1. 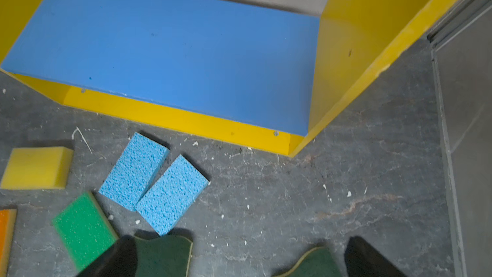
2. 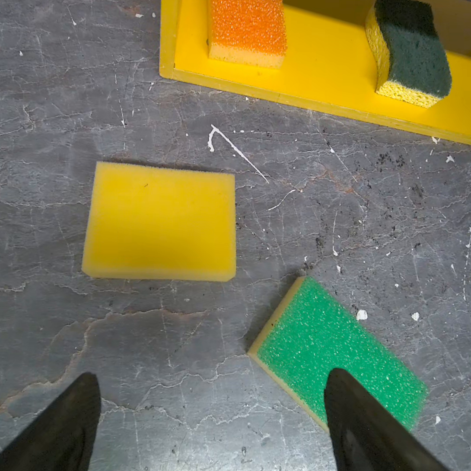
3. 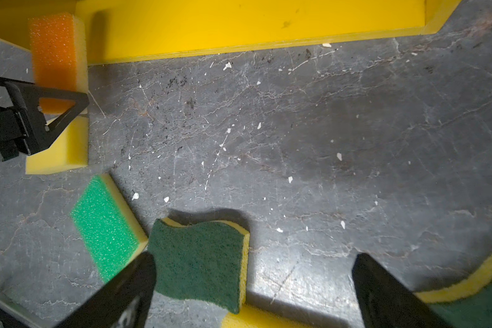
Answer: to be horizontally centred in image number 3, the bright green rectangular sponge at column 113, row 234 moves right.
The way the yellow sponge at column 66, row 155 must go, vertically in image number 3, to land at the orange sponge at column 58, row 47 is up.
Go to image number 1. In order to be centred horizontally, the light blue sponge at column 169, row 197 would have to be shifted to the right.
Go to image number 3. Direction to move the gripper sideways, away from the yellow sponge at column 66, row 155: right.
